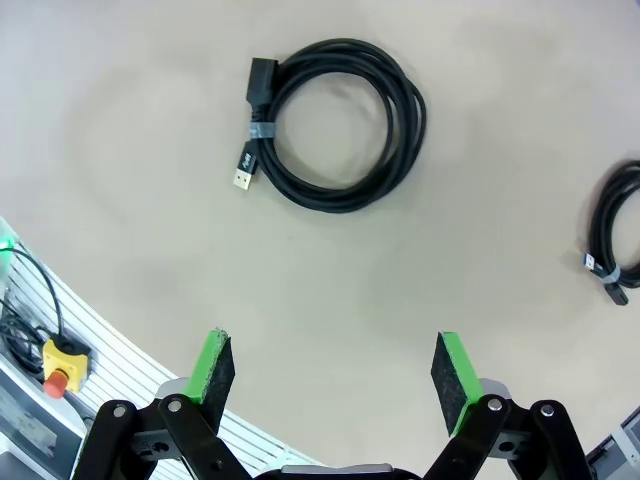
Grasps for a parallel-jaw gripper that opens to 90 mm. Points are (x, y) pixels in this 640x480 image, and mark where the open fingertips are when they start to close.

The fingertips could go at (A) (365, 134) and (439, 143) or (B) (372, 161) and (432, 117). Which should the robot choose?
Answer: A

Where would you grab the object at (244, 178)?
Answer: [[353, 95], [385, 42]]

